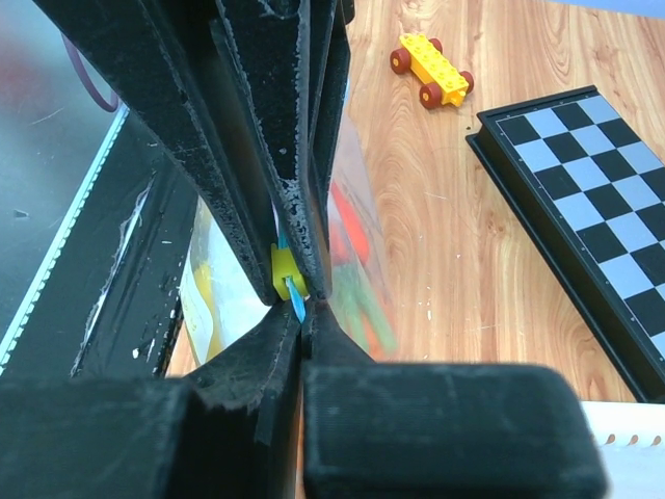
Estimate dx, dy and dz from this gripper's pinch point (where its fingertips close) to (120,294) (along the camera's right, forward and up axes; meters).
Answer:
(-0.177, 0.235, -0.022)

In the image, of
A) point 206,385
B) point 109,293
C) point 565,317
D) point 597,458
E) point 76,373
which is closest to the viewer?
point 597,458

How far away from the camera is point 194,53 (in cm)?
8.3

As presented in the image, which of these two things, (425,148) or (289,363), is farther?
(425,148)

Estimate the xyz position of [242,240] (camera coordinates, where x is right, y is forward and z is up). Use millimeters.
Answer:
(-22, 109, 2)

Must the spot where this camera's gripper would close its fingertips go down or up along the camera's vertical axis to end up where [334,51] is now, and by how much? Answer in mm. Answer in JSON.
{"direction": "up", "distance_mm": 74}

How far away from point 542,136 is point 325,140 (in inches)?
16.59

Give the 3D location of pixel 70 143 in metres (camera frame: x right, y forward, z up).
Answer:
(-0.272, 0.452, 0.109)

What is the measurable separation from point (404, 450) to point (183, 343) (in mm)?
369

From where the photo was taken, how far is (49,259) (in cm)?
39.2

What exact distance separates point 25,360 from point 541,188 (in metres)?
0.48

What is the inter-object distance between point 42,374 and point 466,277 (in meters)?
0.37

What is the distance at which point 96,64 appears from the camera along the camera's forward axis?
0.265ft

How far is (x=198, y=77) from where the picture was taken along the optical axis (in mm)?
86

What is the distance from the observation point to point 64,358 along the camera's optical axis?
35.3 centimetres

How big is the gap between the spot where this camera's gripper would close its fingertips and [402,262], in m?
0.29

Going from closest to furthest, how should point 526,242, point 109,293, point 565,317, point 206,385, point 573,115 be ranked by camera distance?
point 206,385 < point 109,293 < point 565,317 < point 526,242 < point 573,115

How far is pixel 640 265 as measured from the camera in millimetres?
402

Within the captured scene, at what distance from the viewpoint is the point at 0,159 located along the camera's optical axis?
0.43 m

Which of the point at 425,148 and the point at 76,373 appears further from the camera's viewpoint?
the point at 425,148

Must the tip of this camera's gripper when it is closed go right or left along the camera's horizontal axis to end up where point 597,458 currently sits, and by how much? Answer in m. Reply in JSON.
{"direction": "right", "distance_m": 0.028}

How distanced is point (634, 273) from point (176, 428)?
0.46 metres

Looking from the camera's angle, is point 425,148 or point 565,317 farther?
point 425,148

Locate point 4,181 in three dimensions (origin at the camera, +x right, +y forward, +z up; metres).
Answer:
(-0.320, 0.424, 0.067)

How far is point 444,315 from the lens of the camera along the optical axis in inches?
15.90

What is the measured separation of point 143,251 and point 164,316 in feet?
0.22

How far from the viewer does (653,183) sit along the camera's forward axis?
450 mm
